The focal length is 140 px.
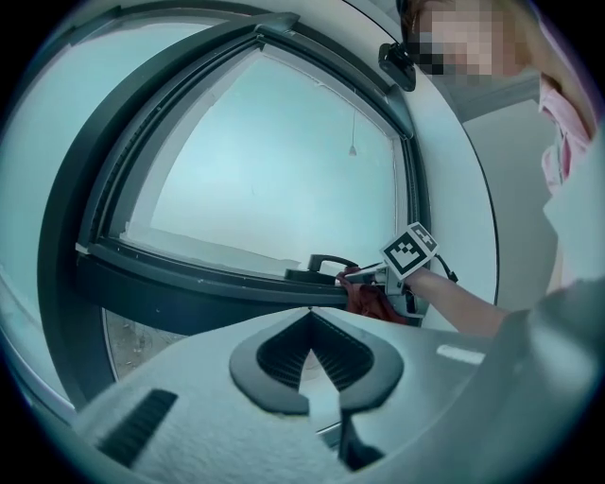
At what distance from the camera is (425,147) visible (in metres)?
0.523

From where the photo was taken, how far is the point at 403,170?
0.543m

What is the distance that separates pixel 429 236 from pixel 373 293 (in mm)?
151

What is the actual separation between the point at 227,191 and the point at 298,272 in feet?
0.697

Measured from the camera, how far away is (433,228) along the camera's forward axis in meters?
0.470

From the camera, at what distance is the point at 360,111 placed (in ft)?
1.592

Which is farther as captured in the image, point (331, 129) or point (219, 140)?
point (331, 129)

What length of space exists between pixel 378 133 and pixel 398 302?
0.718 meters

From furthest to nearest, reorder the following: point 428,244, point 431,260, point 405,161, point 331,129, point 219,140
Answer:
point 405,161 > point 431,260 > point 331,129 > point 219,140 > point 428,244

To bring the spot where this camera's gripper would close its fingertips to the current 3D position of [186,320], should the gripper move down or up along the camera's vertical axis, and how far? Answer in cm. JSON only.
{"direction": "down", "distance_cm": 6.2}

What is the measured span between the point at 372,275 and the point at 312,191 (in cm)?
23.8

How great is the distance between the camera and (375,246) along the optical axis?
0.452 metres

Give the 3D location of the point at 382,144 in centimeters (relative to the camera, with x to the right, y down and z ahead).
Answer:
(35.6, -44.6, 54.6)

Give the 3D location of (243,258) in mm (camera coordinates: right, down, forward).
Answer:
(-120, 36, 260)

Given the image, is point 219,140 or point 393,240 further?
point 219,140

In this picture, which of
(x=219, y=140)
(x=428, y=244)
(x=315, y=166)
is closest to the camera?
(x=428, y=244)

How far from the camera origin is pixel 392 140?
594 mm

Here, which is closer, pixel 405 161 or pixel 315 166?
pixel 315 166

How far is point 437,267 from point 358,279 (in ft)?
1.370

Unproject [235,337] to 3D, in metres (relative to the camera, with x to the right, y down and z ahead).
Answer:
(-0.038, 0.053, 0.065)

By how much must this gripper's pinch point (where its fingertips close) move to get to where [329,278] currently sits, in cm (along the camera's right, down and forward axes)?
(4.3, 3.1, 19.4)

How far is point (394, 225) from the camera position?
52.6 cm

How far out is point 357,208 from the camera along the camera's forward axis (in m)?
0.419

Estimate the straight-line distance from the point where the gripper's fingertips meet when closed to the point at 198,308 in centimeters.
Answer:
17.3

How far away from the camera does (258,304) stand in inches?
7.97

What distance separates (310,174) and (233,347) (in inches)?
14.44

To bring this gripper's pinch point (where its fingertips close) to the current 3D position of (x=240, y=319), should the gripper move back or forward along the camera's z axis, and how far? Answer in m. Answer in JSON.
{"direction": "forward", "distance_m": 0.079}
